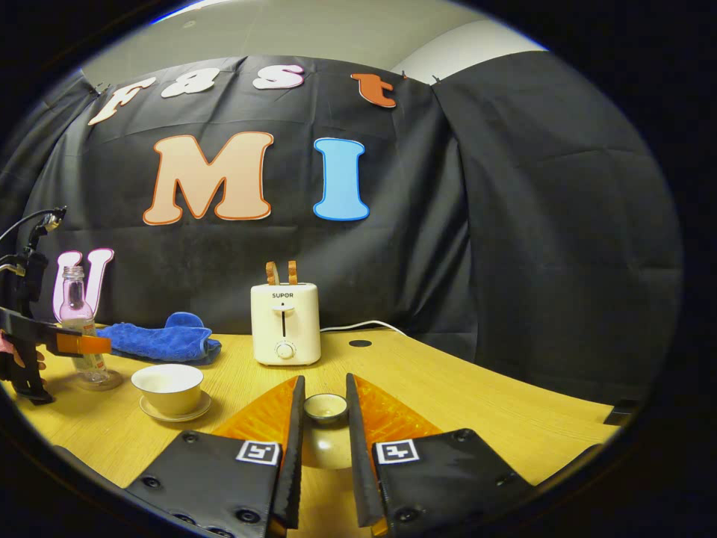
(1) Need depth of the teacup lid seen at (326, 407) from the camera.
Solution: 11.7 centimetres
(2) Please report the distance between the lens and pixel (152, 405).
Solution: 15.4 centimetres
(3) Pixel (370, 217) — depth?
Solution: 74.0 centimetres
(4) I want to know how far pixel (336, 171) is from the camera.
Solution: 71.7 centimetres
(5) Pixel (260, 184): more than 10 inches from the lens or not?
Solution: yes
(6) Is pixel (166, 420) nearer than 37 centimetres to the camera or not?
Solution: yes
